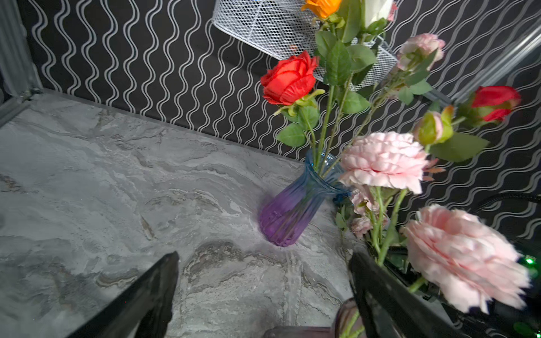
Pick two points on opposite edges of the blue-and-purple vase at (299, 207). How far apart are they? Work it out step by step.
Real size ≈ 21.6 cm
Opposite edges: (271, 243), (332, 168)
Apparent size = √((332 − 271)² + (243 − 168)²) = 97 px
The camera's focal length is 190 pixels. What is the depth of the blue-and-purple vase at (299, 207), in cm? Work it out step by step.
Depth = focal length × real size / apparent size = 190 × 21.6 / 97 = 42.3 cm
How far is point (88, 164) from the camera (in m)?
0.390
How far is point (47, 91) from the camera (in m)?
0.463
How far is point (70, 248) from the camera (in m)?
0.293
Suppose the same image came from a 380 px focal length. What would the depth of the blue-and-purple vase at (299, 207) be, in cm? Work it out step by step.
Depth = focal length × real size / apparent size = 380 × 21.6 / 97 = 84.6 cm
